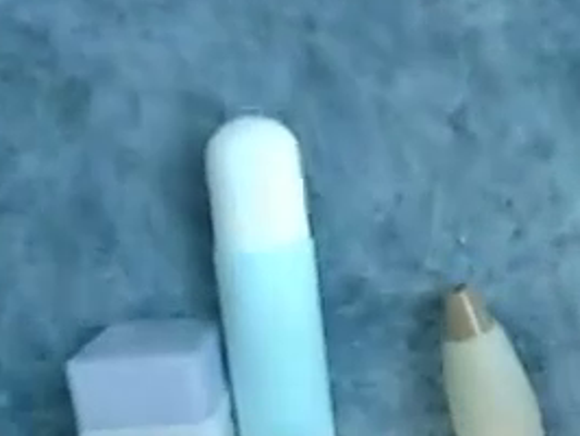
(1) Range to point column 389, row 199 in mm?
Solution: 121
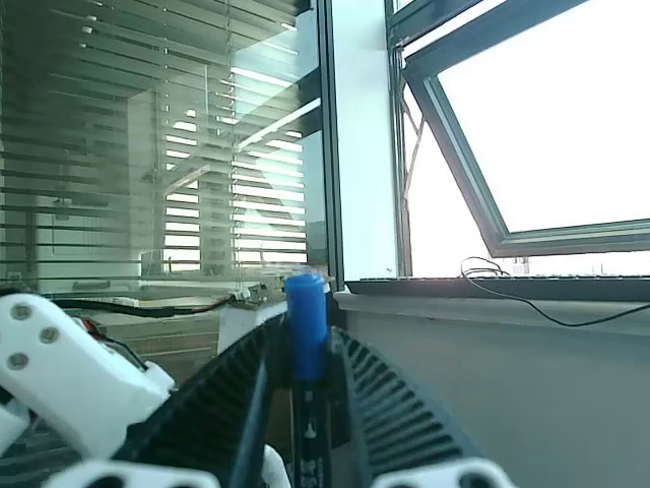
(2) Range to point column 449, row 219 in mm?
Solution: 1069
